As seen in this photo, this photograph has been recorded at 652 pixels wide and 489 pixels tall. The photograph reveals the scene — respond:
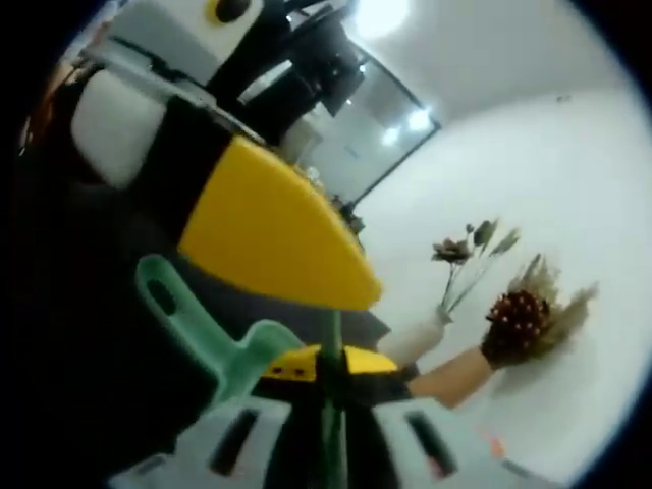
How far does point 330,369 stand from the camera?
0.299 ft

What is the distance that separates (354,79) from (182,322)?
3.903 feet

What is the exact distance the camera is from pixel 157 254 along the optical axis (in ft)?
0.440

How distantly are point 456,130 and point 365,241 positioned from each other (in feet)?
4.545

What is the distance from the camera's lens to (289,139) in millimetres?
2063

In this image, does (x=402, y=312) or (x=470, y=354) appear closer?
(x=470, y=354)

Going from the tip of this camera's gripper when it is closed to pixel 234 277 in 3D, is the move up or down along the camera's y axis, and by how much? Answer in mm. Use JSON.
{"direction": "up", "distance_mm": 49}

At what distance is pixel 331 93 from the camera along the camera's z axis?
81.5 cm

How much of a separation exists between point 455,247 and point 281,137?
2.695ft

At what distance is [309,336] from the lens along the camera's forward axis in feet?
0.757

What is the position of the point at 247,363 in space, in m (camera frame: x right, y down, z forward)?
(-0.066, 0.089, 0.134)

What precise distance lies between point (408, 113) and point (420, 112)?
15.8 cm

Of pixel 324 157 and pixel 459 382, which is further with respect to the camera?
pixel 324 157

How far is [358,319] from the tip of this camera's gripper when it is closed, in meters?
0.276

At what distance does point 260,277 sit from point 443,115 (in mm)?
2587

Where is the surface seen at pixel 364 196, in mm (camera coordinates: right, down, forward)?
(323, -535, 2264)

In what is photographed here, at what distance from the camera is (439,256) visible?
0.313m

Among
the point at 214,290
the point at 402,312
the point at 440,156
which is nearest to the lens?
the point at 214,290

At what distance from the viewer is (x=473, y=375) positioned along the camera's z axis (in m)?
0.206

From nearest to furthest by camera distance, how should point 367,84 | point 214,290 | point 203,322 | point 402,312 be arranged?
point 203,322
point 214,290
point 402,312
point 367,84

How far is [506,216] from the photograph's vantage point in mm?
508

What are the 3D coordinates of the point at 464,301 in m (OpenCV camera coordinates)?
(0.334, 0.143, 0.466)

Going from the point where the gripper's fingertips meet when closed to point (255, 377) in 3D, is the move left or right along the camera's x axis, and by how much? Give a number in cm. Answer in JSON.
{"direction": "left", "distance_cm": 7.0}

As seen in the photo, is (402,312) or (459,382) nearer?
(459,382)

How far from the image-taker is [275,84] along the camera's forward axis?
67.4 cm

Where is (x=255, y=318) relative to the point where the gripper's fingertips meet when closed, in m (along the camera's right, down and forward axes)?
(-0.087, 0.014, 0.058)

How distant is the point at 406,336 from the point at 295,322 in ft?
0.659
